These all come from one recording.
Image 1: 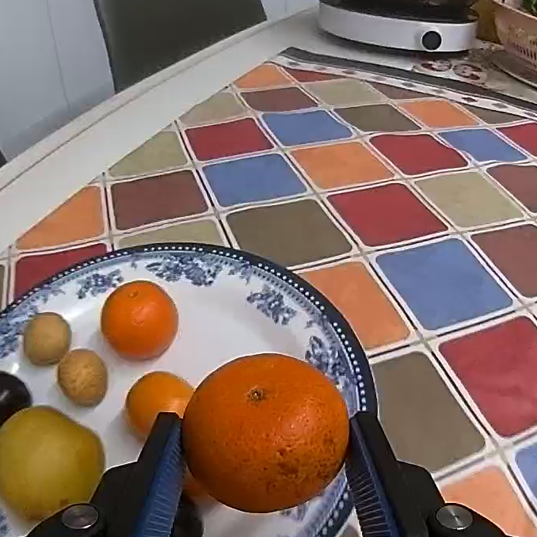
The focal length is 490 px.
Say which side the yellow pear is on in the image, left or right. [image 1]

left

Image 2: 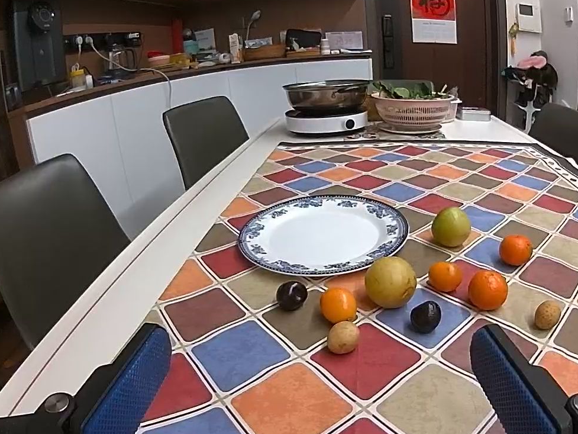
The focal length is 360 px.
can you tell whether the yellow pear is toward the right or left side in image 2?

right

